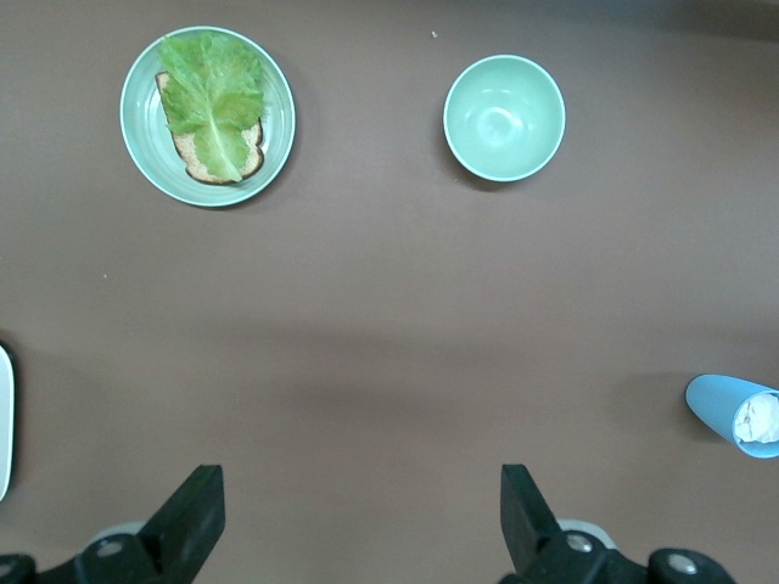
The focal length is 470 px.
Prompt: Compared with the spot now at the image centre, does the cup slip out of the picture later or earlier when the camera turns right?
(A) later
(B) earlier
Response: (A)

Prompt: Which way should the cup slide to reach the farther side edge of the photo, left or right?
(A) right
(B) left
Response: (B)

